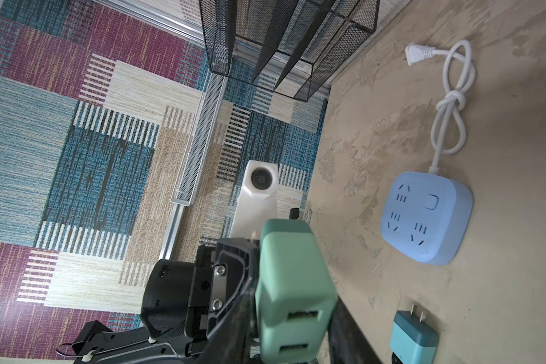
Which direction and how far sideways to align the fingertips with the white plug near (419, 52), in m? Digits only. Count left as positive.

-0.205

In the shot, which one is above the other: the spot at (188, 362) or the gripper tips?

The gripper tips

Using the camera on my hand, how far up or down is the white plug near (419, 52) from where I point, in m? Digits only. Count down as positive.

-0.115

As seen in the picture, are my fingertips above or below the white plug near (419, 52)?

Below

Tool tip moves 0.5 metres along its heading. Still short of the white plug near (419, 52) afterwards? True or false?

False

